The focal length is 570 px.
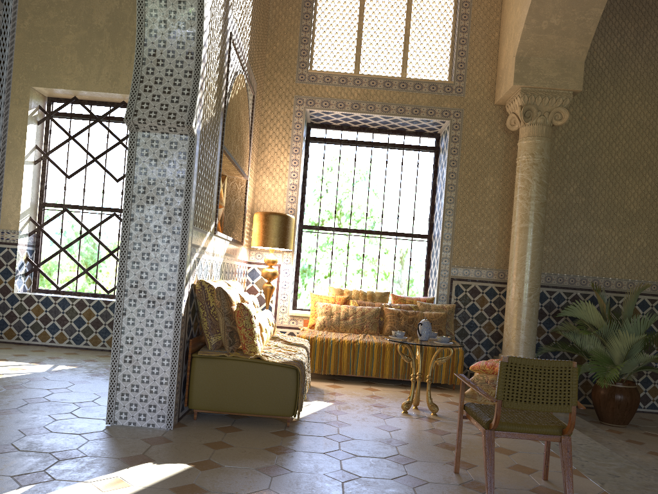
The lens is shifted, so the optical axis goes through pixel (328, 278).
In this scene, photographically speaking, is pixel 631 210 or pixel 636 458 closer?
pixel 636 458

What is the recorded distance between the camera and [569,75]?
9.91 meters

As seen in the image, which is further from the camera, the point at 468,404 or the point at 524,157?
the point at 524,157

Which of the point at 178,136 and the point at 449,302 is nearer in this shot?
the point at 178,136

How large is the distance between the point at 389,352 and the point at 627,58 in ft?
24.4

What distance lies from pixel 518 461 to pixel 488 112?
7.34 metres

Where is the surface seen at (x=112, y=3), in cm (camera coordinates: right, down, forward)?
(-419, -531, 1099)

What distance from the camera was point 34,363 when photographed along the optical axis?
9.16m

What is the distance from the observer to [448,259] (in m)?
11.0

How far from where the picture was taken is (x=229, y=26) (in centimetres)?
735

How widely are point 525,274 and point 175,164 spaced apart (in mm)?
6649

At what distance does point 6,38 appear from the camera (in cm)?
251

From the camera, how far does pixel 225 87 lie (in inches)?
292

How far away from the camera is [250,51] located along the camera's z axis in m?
9.16

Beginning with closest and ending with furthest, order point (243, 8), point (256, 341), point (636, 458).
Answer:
point (256, 341) < point (636, 458) < point (243, 8)

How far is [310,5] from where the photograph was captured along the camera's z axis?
433 inches

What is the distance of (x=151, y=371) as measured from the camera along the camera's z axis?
597 centimetres

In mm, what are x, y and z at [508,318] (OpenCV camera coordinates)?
(3236, 718, 10250)

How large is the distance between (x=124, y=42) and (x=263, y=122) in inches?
122

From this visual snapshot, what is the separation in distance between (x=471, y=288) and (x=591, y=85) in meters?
4.58

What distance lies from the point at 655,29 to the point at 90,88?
36.1ft

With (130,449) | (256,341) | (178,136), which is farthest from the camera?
(256,341)

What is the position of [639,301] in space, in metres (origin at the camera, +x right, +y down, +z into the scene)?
(6.02, 0.44, 11.02)
